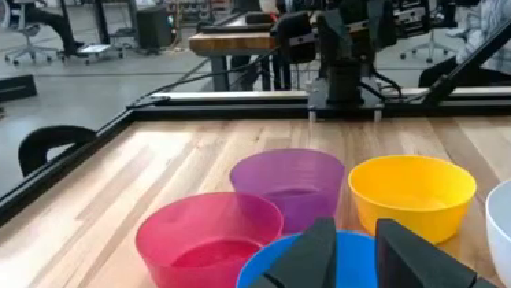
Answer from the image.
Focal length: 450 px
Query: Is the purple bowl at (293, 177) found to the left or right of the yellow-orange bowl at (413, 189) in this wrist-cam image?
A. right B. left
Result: B.
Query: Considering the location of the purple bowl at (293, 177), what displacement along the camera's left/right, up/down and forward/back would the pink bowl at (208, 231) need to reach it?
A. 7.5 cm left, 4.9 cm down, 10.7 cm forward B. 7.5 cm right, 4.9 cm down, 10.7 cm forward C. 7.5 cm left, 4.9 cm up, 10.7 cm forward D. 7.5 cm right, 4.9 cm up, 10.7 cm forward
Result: D.
